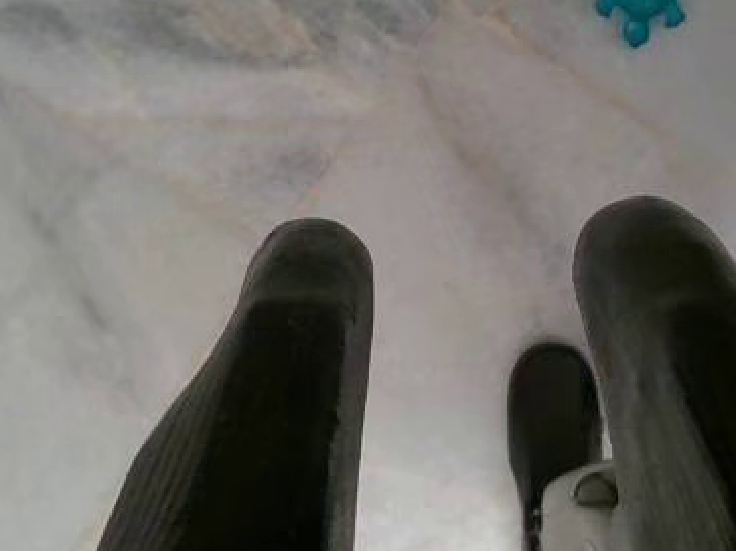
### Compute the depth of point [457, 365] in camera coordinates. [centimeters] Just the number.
63.5

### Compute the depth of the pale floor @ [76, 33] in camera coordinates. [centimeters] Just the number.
66.8

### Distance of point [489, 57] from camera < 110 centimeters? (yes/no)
yes

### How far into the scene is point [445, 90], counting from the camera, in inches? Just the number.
24.5

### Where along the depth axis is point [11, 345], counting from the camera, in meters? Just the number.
0.699

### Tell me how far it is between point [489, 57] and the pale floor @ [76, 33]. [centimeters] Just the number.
33.1

